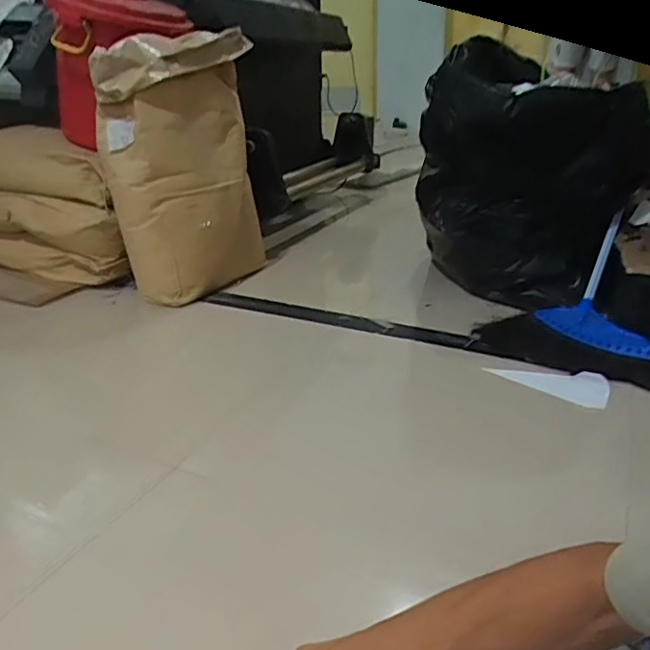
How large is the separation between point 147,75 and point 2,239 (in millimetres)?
697

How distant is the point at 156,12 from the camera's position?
3.923 ft

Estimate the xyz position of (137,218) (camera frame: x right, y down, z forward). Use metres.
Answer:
(-0.413, -0.234, 1.275)

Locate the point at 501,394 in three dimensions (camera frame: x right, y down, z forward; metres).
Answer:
(0.339, 0.134, 1.115)

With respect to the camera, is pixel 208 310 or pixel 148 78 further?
pixel 208 310

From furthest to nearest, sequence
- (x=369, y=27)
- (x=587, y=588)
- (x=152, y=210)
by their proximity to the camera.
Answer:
(x=369, y=27) → (x=152, y=210) → (x=587, y=588)

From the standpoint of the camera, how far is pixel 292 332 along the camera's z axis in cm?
137.2

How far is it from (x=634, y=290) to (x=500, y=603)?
38.09 inches

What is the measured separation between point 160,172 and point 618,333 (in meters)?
1.024

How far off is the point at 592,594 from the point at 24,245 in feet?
5.066

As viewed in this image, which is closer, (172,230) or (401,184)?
(172,230)

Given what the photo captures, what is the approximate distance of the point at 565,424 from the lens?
1.087m

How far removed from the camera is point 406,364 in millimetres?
1264

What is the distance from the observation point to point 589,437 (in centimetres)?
109.2

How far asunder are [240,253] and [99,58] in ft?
1.796

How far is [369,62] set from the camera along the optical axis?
232.5cm

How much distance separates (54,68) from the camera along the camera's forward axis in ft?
4.489

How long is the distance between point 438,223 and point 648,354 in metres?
0.548

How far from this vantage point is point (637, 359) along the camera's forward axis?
114.3 cm

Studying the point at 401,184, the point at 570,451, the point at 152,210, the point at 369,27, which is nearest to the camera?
the point at 570,451

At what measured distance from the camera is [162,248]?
1310mm

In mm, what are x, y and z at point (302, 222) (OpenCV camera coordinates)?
(-87, -394, 2233)

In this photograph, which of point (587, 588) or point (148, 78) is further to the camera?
point (148, 78)
